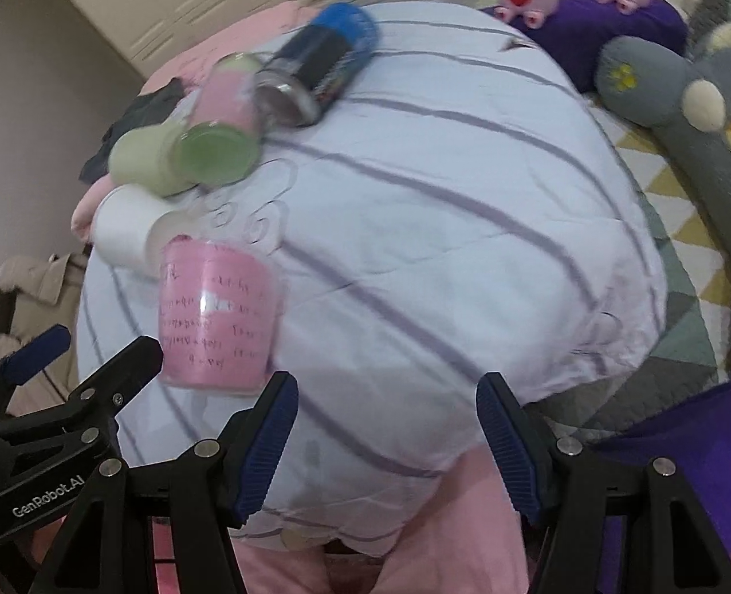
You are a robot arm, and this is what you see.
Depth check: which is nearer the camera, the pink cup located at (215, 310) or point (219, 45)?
The pink cup located at (215, 310), it seems.

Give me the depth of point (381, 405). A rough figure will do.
Estimated at 15 cm.

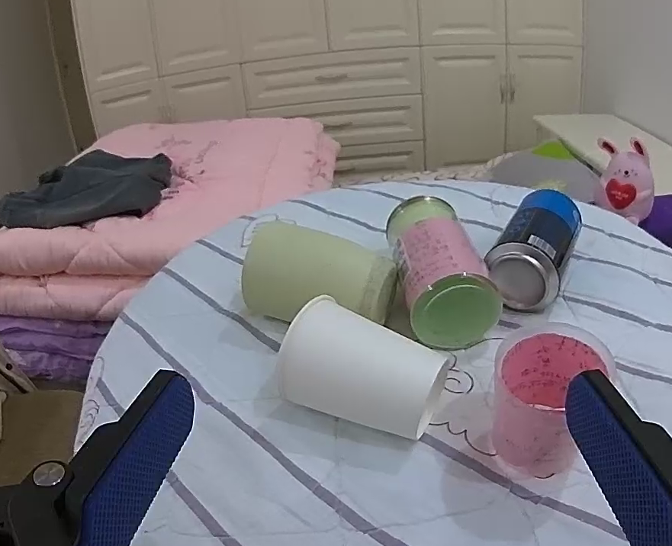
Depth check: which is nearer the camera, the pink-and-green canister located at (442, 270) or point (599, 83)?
The pink-and-green canister located at (442, 270), it seems.

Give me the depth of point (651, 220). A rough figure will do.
Estimated at 69 cm.

